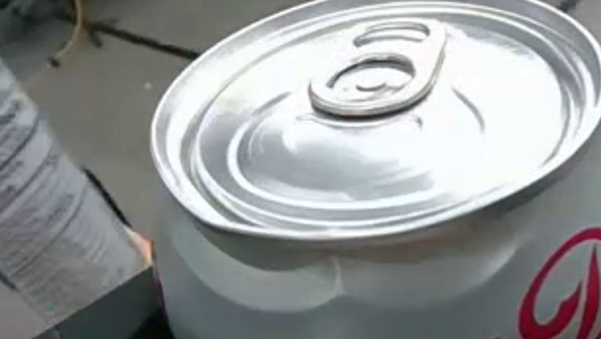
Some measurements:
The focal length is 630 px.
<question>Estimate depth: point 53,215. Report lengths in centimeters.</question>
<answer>16.0 cm</answer>
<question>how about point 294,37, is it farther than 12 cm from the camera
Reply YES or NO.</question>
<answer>NO</answer>
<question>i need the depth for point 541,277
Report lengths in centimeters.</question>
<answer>6.2 cm</answer>
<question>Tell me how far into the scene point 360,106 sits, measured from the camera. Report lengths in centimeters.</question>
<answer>7.4 cm</answer>
